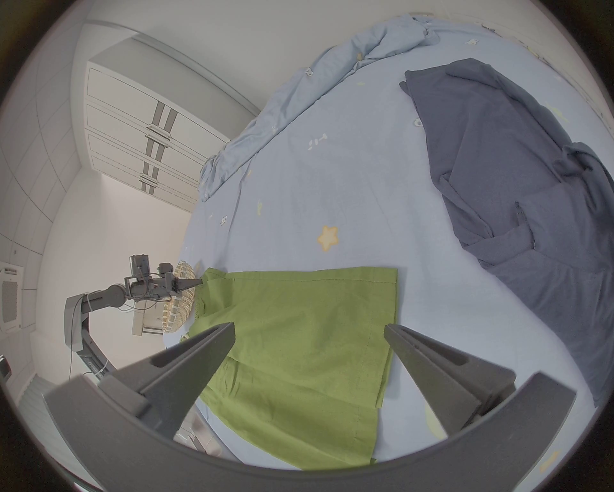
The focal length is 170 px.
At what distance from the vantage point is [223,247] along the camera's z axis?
455 millimetres

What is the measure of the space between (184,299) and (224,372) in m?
0.32

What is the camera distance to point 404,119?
7.80 inches

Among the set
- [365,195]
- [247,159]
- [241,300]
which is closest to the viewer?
[365,195]

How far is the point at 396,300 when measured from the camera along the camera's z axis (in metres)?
0.14

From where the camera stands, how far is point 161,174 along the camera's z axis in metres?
1.32

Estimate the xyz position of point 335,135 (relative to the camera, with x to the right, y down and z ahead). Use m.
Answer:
(0.057, -0.219, 0.291)

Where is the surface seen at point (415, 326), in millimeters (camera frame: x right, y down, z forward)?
(98, 73, 125)

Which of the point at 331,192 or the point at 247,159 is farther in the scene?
the point at 247,159

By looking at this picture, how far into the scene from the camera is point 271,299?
0.762 ft

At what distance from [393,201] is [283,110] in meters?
0.53

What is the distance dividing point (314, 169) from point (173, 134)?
145.5 centimetres

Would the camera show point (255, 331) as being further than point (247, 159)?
No

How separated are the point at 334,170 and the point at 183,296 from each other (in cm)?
55.1

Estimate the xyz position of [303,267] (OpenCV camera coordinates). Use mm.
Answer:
(-4, 30, 234)

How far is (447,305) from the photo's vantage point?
4.44 inches

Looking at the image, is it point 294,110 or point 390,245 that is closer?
point 390,245

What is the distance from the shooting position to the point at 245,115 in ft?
3.92

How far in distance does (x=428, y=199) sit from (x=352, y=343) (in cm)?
17.1

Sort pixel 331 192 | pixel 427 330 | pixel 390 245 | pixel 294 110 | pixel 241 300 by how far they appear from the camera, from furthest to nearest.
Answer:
1. pixel 294 110
2. pixel 241 300
3. pixel 331 192
4. pixel 390 245
5. pixel 427 330

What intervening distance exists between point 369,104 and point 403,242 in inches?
11.85

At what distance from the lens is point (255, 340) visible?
208 mm

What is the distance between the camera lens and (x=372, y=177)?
8.16 inches
